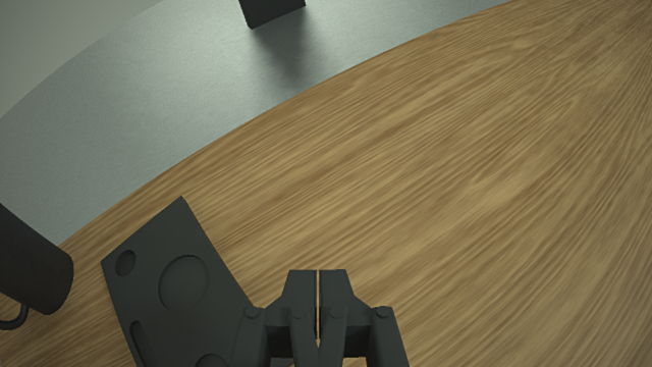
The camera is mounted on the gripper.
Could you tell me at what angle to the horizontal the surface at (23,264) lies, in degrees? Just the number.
90
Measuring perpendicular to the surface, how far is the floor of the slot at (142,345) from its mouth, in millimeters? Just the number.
5
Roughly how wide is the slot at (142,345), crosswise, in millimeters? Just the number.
14
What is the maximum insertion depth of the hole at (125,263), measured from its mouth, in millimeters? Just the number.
8
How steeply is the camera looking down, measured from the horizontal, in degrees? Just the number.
52
